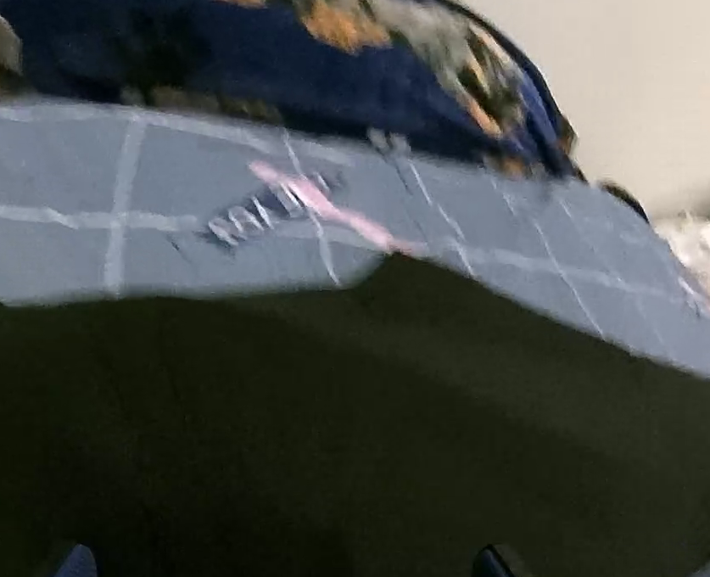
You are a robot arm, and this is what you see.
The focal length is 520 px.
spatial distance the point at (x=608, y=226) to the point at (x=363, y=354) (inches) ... 22.7
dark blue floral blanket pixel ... (x=212, y=23)
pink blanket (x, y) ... not in frame
